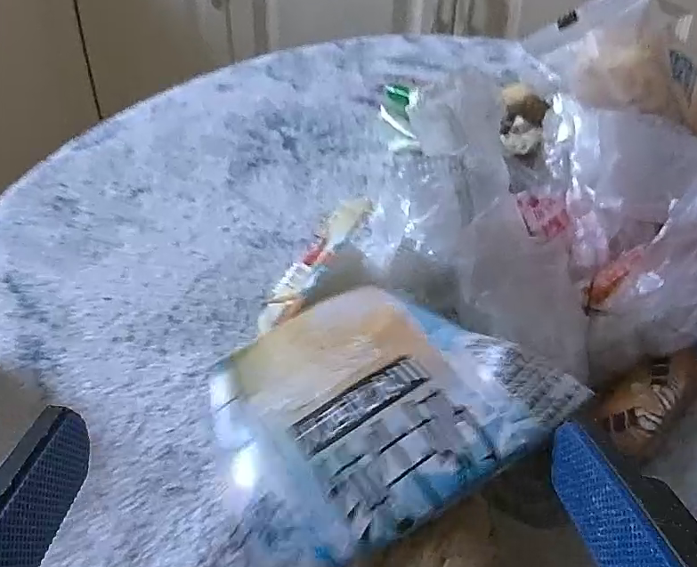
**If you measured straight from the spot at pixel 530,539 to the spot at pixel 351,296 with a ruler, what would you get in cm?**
8.8

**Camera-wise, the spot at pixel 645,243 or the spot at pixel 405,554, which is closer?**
spot at pixel 405,554

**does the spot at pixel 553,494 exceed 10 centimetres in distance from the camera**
Yes

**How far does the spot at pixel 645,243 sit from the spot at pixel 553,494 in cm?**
8.6

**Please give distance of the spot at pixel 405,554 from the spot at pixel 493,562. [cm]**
2.2

